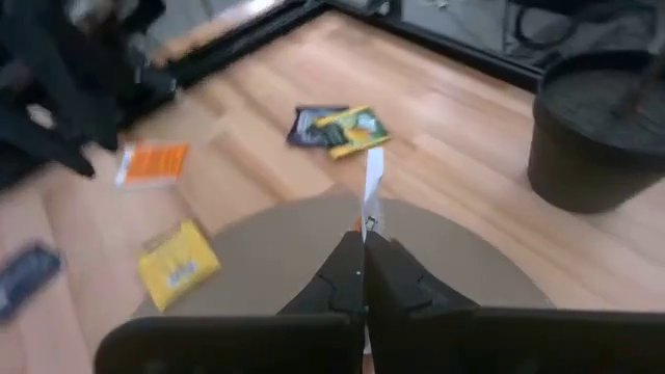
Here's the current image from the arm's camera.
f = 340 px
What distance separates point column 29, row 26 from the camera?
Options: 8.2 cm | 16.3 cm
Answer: 16.3 cm
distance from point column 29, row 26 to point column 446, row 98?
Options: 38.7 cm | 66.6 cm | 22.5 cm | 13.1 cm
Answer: 38.7 cm
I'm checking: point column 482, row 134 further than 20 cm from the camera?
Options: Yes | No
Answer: Yes
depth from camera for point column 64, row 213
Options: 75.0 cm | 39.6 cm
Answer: 39.6 cm
